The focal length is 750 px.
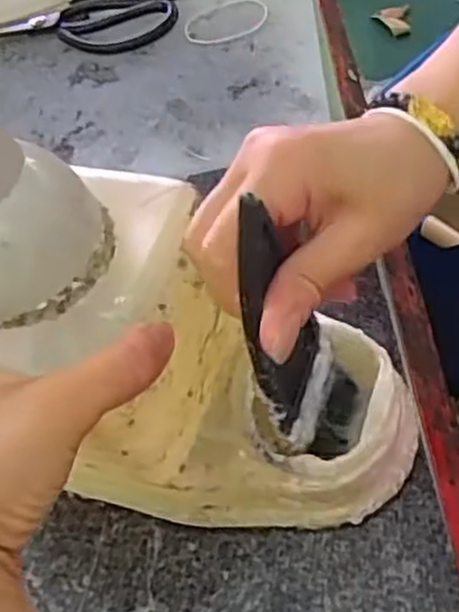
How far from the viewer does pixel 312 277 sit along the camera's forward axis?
0.930 ft

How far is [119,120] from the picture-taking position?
53.5cm

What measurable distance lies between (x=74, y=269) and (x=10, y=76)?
37.1cm

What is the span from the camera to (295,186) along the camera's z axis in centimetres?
26.9

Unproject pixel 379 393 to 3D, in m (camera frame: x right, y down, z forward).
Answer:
(0.062, 0.036, 0.313)

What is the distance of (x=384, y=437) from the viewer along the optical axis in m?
0.311

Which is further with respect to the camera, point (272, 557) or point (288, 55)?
point (288, 55)

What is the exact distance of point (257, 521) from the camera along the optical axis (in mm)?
342

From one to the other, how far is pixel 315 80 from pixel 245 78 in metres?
0.052

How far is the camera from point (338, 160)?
0.899ft

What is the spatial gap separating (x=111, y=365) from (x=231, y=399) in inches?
3.71

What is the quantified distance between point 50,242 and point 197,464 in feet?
0.374

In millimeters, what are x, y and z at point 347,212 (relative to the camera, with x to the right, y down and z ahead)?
(45, -36, 282)

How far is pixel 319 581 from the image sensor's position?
0.333 metres

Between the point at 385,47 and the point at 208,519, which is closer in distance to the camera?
the point at 208,519

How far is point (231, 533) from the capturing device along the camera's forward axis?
1.154ft

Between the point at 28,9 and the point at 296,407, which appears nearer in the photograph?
the point at 296,407

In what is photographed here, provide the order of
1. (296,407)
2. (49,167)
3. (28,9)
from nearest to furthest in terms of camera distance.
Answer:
(49,167), (296,407), (28,9)

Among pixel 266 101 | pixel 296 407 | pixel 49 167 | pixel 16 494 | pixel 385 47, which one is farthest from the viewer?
pixel 385 47

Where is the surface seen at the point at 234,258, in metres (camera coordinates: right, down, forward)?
(0.002, -0.017, 0.270)

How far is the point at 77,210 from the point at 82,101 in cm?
29.5

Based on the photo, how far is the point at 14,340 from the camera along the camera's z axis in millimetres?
292

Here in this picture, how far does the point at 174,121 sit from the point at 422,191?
27.1 centimetres
